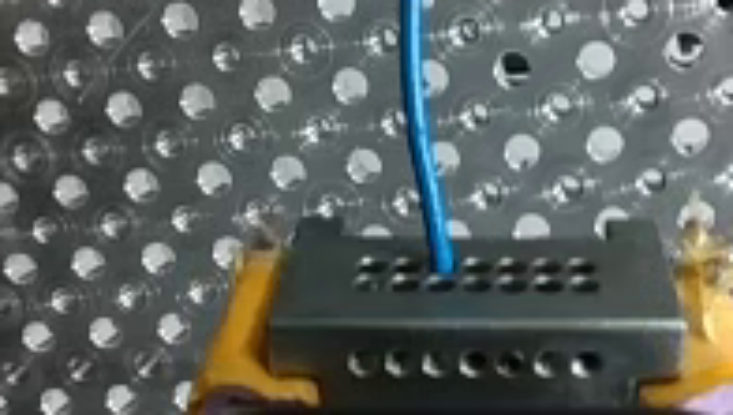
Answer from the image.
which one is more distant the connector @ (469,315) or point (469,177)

point (469,177)

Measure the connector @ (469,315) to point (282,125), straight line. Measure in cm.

17.2 cm

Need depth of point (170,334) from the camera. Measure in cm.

30.8 cm

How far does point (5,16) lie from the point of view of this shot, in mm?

294 mm

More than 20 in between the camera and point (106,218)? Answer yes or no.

no

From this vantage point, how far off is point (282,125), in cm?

28.2 cm

